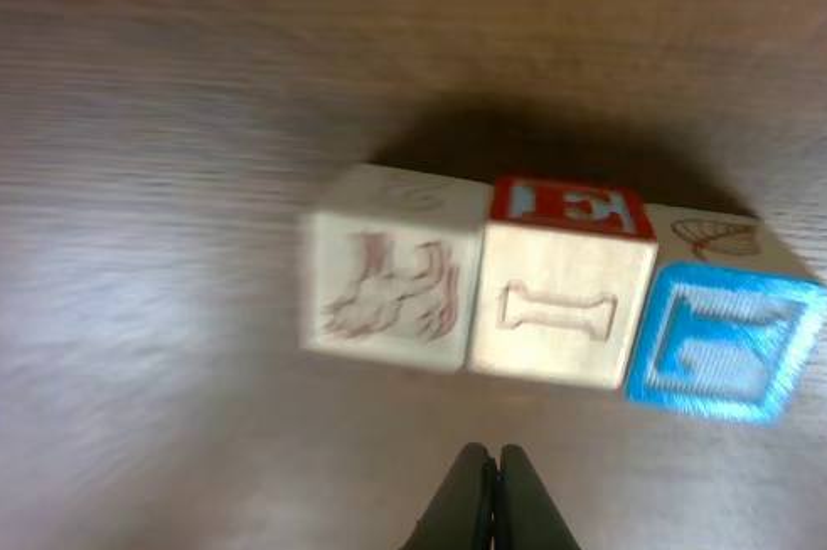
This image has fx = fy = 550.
Query: gripper aperture needed for the pale tan block at pixel (391, 224)? I need it in inches. Answer in a sentence.
Result: My estimate is 1.2 inches.
Query: What is the depth value of the blue-faced block at pixel (736, 306)? I need it in inches. Answer in a sentence.
Result: It's about 3.5 inches away.
Query: Please give distance of the blue-faced block at pixel (736, 306) from the pale tan block at pixel (391, 224). I need it in inches. Tell me briefly.
Result: Estimated: 2.3 inches.
